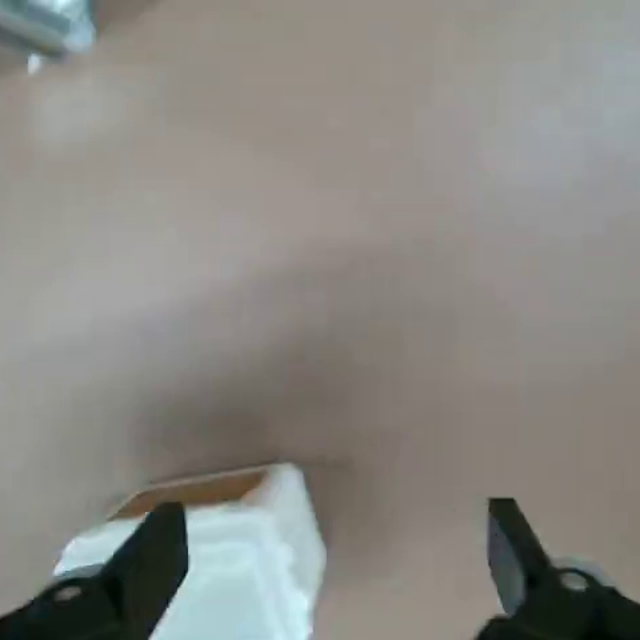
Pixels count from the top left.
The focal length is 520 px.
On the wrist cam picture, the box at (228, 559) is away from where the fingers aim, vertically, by 18.1 cm down.
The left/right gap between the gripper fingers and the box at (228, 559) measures 11.5 cm to the left.
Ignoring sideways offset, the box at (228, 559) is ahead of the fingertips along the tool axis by 26.5 cm.
